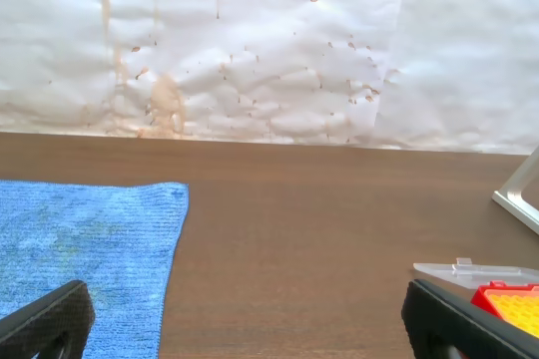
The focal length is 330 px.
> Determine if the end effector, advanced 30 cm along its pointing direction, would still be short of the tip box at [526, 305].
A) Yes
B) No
B) No
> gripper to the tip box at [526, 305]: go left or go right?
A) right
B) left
A) right
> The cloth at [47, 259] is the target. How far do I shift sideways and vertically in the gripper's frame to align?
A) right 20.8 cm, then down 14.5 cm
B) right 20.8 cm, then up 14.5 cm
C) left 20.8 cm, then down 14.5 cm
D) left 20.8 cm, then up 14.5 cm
C) left 20.8 cm, then down 14.5 cm
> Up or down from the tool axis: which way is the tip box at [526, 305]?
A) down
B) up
A) down
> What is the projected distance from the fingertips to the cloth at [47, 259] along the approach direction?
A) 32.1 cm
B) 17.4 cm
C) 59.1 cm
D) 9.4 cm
B) 17.4 cm
